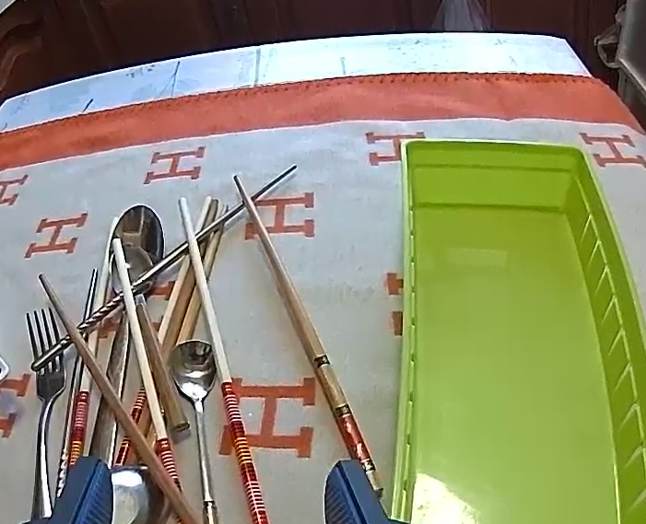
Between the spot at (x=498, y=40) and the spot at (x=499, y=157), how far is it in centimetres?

27.8

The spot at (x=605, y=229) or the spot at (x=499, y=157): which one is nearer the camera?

spot at (x=605, y=229)

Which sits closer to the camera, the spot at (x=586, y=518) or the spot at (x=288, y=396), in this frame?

spot at (x=586, y=518)

